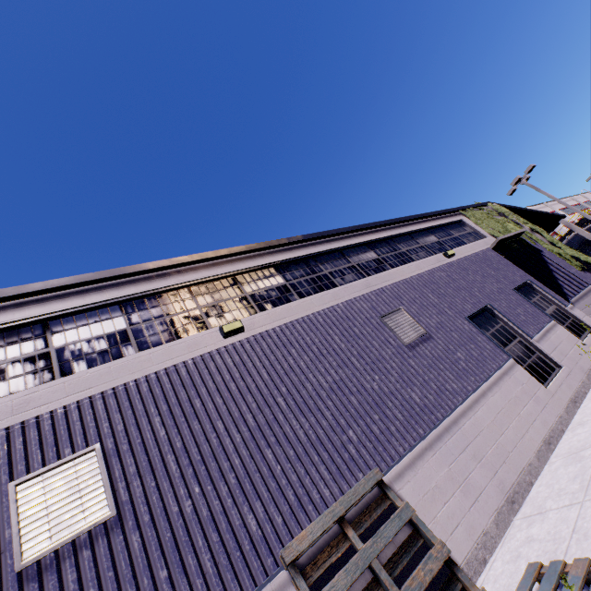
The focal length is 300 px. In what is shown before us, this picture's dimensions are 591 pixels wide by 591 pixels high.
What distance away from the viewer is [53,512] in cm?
371

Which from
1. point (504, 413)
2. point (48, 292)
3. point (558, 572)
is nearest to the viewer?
point (558, 572)

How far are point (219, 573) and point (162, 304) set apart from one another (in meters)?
4.78

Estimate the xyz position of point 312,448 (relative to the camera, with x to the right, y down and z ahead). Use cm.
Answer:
(29, 262, 507)

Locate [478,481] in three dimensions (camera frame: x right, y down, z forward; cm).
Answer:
(335, 340, 540)

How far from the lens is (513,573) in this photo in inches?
156

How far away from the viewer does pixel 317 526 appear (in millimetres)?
4113

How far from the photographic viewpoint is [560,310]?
1080 centimetres

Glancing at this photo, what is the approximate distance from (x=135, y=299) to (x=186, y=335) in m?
1.46

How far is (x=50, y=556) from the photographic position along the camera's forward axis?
136 inches

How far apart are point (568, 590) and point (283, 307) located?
229 inches

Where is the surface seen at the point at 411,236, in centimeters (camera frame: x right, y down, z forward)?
(466, -236, 1188)

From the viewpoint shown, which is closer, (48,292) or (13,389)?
(13,389)

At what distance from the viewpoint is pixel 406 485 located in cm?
504

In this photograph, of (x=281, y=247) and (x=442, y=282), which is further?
(x=442, y=282)

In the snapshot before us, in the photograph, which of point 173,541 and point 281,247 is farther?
point 281,247

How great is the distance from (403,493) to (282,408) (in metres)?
2.43

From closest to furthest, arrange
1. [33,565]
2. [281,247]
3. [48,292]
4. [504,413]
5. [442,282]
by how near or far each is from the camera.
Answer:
[33,565] → [48,292] → [504,413] → [281,247] → [442,282]

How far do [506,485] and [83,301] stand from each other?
348 inches

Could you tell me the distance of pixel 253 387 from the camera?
5.56 metres

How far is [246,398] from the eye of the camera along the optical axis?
538 cm

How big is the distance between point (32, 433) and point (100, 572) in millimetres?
2080

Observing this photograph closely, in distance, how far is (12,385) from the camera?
471 cm
